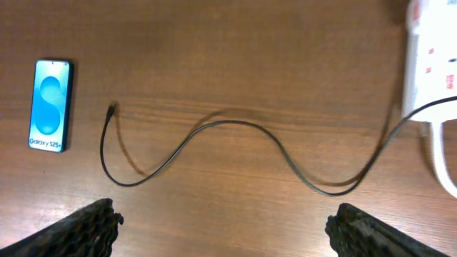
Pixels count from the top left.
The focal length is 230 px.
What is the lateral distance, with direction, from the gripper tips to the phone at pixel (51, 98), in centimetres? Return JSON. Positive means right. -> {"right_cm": -30.7}
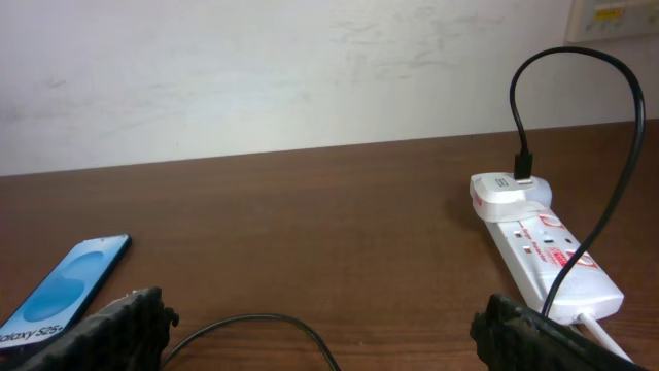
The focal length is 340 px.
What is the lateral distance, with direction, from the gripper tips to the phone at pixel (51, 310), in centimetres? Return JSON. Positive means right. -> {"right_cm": -27.9}
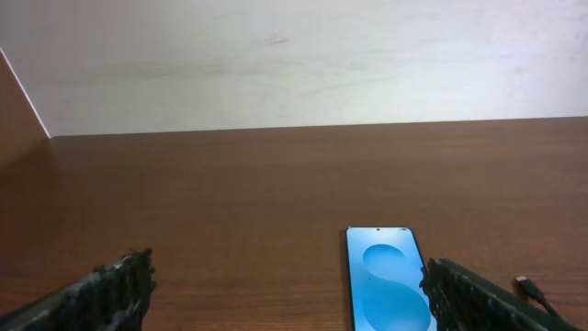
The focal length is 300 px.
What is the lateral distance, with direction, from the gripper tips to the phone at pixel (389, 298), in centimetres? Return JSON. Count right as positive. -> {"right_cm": 8.5}
